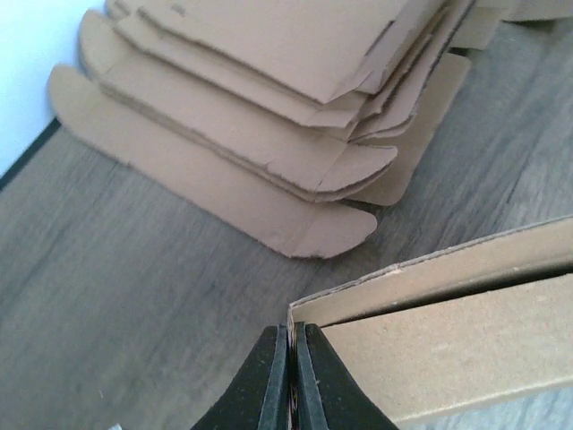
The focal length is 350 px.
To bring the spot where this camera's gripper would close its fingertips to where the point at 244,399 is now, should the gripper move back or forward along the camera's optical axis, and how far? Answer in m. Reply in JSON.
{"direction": "back", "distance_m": 0.038}

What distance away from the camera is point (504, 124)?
0.977 feet

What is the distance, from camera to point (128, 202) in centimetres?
31.5

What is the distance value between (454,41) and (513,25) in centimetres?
6.7

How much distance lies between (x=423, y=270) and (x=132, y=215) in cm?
27.0

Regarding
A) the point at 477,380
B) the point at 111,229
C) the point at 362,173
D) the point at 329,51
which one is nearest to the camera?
the point at 477,380

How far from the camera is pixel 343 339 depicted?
0.11 m

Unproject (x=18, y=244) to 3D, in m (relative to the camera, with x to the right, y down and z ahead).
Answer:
(-0.246, 0.024, 0.314)

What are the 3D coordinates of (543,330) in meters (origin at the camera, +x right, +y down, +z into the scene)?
(0.086, 0.038, 0.118)

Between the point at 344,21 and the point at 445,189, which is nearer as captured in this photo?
the point at 445,189

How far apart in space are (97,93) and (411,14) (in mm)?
314

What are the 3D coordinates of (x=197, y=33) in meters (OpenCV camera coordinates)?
(-0.093, -0.185, 0.350)

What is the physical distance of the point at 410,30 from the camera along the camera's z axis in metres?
0.28

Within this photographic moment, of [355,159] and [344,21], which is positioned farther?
[344,21]

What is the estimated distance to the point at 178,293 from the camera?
0.28m

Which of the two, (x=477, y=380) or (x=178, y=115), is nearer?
(x=477, y=380)

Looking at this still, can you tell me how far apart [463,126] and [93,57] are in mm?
362

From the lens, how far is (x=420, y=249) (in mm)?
270

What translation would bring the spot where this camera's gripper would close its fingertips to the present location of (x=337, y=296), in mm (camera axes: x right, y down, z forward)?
(14, -10, 13)

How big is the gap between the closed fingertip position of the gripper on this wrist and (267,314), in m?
0.18

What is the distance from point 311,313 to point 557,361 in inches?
3.64

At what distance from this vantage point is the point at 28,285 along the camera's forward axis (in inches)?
11.78

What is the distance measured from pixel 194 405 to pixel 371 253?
0.564 feet

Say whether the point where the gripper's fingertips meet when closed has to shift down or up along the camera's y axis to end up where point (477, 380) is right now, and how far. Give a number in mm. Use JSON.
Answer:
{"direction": "down", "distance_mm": 20}

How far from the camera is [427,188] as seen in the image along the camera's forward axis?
287 millimetres

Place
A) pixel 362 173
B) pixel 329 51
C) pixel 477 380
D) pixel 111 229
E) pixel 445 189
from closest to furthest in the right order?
pixel 477 380 < pixel 362 173 < pixel 445 189 < pixel 111 229 < pixel 329 51

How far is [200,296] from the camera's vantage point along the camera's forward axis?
278 mm
